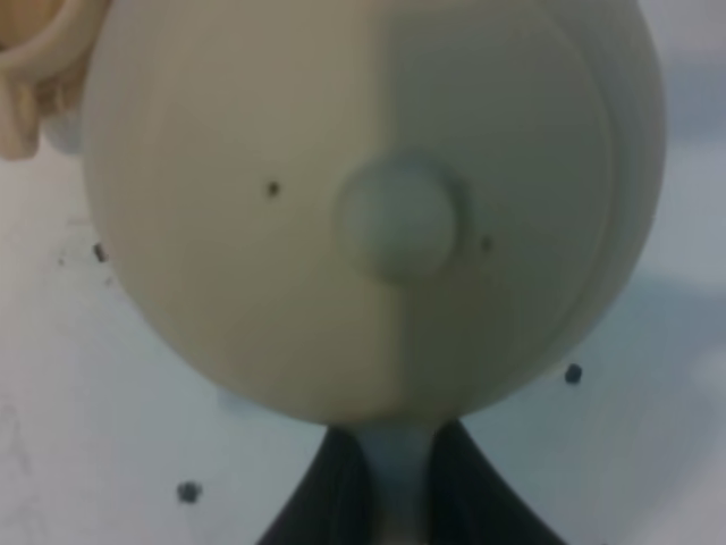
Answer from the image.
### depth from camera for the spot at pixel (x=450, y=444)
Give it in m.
Approximately 0.105 metres

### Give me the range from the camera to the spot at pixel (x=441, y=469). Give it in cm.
Approximately 9.8 centimetres

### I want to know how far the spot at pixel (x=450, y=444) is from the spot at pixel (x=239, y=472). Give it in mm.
Approximately 134 millimetres

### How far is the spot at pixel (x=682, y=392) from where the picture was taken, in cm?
Approximately 26.7 centimetres

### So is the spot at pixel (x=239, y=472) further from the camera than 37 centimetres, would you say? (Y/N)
N

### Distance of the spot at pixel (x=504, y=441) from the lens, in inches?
Approximately 9.8 inches

